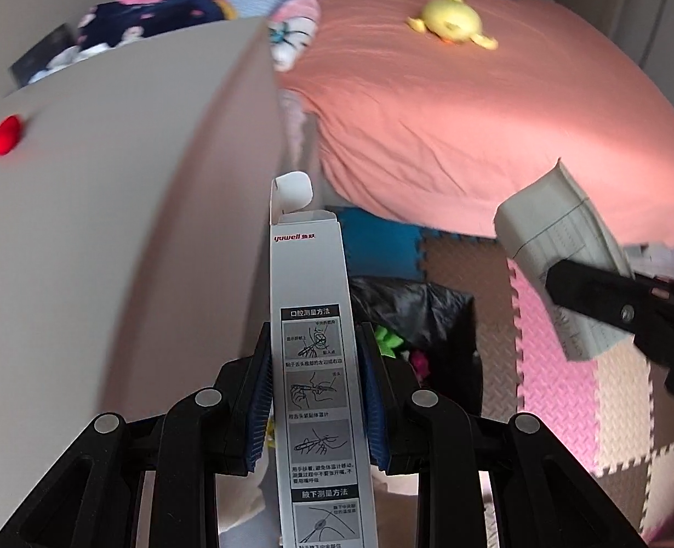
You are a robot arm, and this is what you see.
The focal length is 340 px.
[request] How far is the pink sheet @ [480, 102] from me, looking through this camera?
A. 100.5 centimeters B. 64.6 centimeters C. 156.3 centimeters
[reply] B
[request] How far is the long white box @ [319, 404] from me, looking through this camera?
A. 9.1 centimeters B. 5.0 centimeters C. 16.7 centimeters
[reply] A
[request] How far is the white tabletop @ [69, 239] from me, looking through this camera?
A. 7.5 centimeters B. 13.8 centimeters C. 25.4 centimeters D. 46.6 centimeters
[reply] B
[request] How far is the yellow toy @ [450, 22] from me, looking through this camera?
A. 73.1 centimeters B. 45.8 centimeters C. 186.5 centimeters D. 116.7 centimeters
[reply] A
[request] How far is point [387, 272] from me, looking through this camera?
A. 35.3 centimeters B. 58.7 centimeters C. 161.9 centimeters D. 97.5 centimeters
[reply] D
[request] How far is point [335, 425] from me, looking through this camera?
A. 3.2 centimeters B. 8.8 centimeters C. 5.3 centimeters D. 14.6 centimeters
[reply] B
